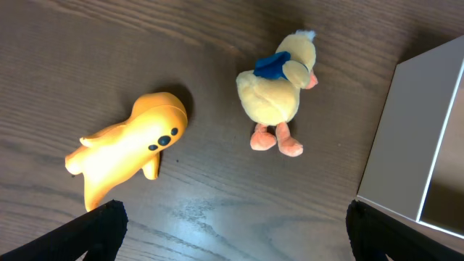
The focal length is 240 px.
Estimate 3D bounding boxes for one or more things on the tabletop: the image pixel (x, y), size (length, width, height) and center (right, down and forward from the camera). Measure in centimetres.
yellow plush duck: [269, 93], [14.4, 8.9, 7.3], [5.1, -4.8, 27.4] cm

